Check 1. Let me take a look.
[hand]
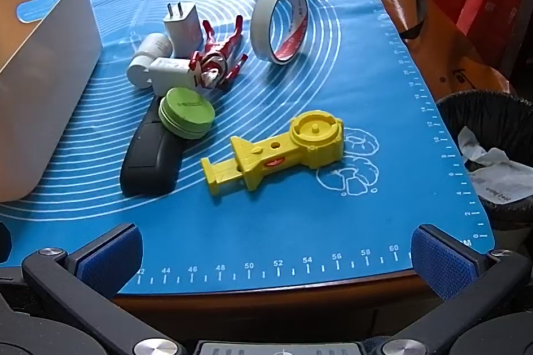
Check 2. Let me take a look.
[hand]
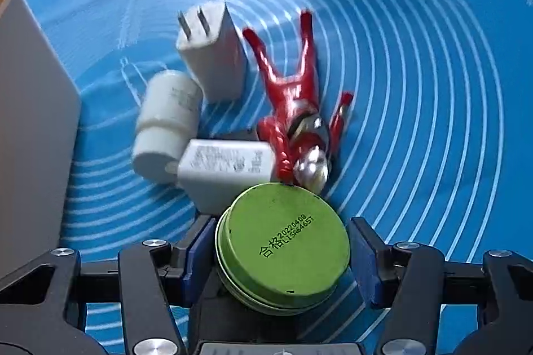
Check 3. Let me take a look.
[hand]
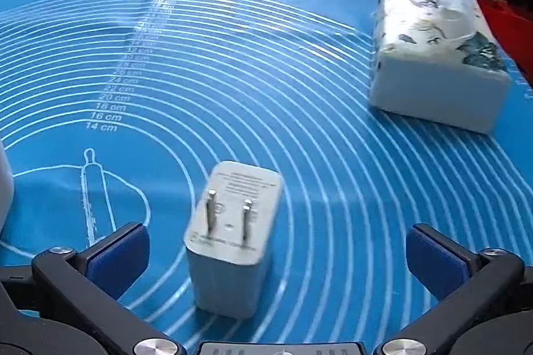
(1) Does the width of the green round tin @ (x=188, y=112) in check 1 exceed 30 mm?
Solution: yes
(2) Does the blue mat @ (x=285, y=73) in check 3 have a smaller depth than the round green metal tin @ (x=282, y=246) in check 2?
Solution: no
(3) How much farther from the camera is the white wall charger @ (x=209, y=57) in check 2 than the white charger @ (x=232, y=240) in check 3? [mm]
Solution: 108
